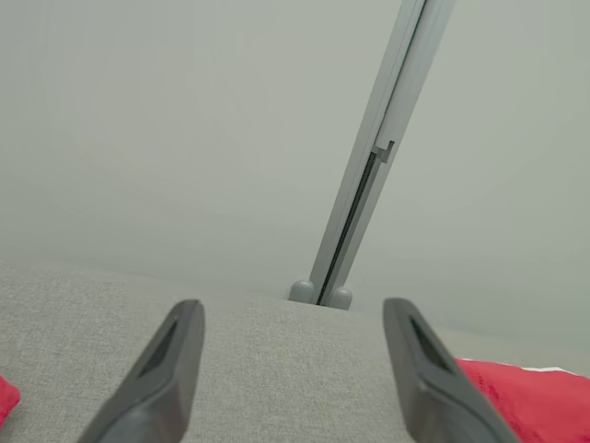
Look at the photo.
Is the surface at [233, 343] set back farther from the camera than the surface at [55, 66]? Yes or no?
Answer:
no
Who's closer to the camera, the surface at [34, 215] or the surface at [380, 442]?
Answer:
the surface at [380, 442]
Which one is more distant from the lens: the surface at [21, 215] or the surface at [457, 211]?
Answer:
the surface at [457, 211]
